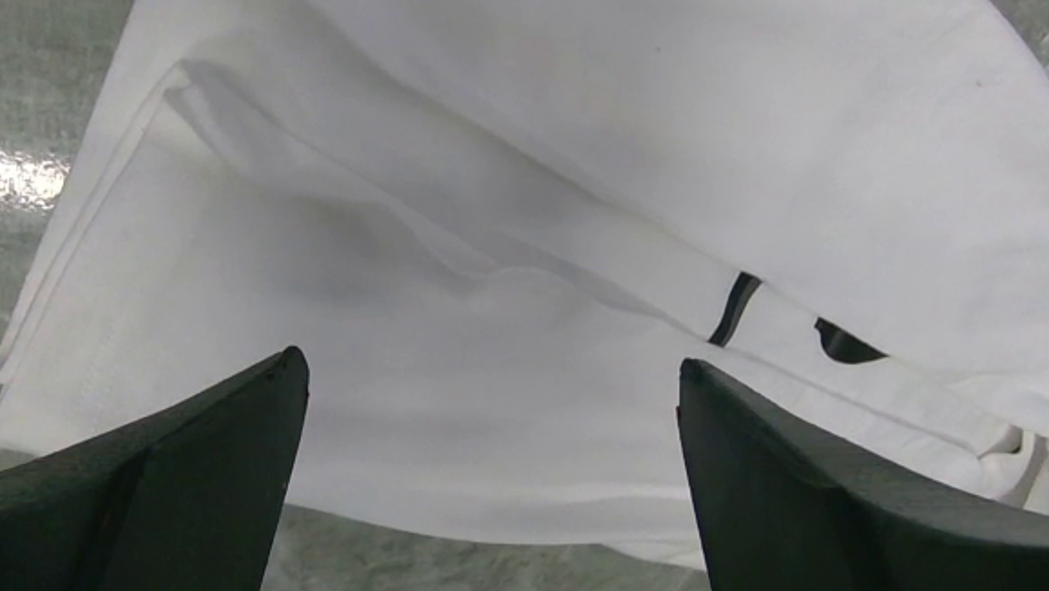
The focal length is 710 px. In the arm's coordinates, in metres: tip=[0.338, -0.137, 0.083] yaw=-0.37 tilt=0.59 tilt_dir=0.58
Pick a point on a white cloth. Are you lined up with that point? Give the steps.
White cloth: pixel (457, 122)
Where the gripper would land: (413, 258)
Gap right in the picture: about 0.014 m
Gap up in the picture: about 0.040 m
Picture right, in the arm's axes = (cos(yaw), sin(yaw)) = (cos(-0.37), sin(-0.37)) = (0.932, -0.362)
Picture up, in the arm's axes = (-sin(yaw), cos(yaw)) = (0.362, 0.932)
Move = gap right * picture right + gap up * picture up = 0.014 * (0.932, -0.362) + 0.040 * (0.362, 0.932) = (0.028, 0.032) m
Goal = tip + move = (0.338, -0.137) + (0.028, 0.032) = (0.366, -0.105) m
Distance to move = sqrt(0.028^2 + 0.032^2) = 0.043 m
Lined up (within 0.02 m)? 0.043 >= 0.02, so no
